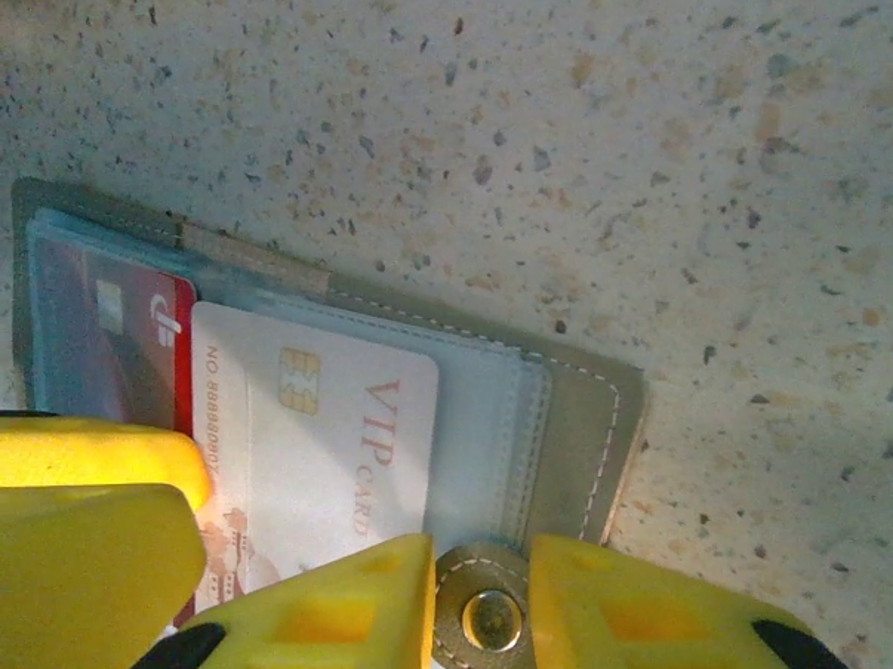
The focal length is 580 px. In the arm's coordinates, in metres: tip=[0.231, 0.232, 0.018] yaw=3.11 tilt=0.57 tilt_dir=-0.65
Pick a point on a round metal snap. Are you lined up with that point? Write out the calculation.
Round metal snap: at (489, 620)
Where the gripper would land: (488, 559)
Error right in the picture ~ 0.000 m
Error up in the picture ~ -0.010 m
Picture right, in the arm's axes = (cos(yaw), sin(yaw)) = (cos(3.11), sin(3.11)) = (-1.000, 0.032)
Picture up, in the arm's axes = (-sin(yaw), cos(yaw)) = (-0.032, -1.000)
Move = error right * picture right + error up * picture up = 0.000 * (-1.000, 0.032) + (-0.010) * (-0.032, -1.000) = (0.000, 0.010) m
New position = tip + move = (0.231, 0.232) + (0.000, 0.010) = (0.231, 0.242) m
Length of the move = sqrt(0.000**2 + 0.010**2) = 0.010 m
Lined up (within 0.02 m)? 0.010 < 0.02, so yes
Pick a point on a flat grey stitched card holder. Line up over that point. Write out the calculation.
Flat grey stitched card holder: at (585, 416)
Where the gripper would land: (488, 559)
Error right in the picture ~ 0.013 m
Error up in the picture ~ 0.024 m
Picture right, in the arm's axes = (cos(yaw), sin(yaw)) = (cos(3.11), sin(3.11)) = (-1.000, 0.032)
Picture up, in the arm's axes = (-sin(yaw), cos(yaw)) = (-0.032, -1.000)
Move = error right * picture right + error up * picture up = 0.013 * (-1.000, 0.032) + 0.024 * (-0.032, -1.000) = (-0.014, -0.024) m
New position = tip + move = (0.231, 0.232) + (-0.014, -0.024) = (0.217, 0.208) m
Length of the move = sqrt((-0.014)**2 + (-0.024)**2) = 0.028 m
Lined up before the move (within 0.02 m)? 0.028 >= 0.02, so no
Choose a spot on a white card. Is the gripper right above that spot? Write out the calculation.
White card: at (333, 431)
Where the gripper would land: (488, 559)
Error right in the picture ~ -0.032 m
Error up in the picture ~ 0.018 m
Picture right, in the arm's axes = (cos(yaw), sin(yaw)) = (cos(3.11), sin(3.11)) = (-1.000, 0.032)
Picture up, in the arm's axes = (-sin(yaw), cos(yaw)) = (-0.032, -1.000)
Move = error right * picture right + error up * picture up = -0.032 * (-1.000, 0.032) + 0.018 * (-0.032, -1.000) = (0.031, -0.019) m
New position = tip + move = (0.231, 0.232) + (0.031, -0.019) = (0.262, 0.213) m
Length of the move = sqrt(0.031**2 + (-0.019)**2) = 0.036 m
Lined up (within 0.02 m)? 0.036 >= 0.02, so no
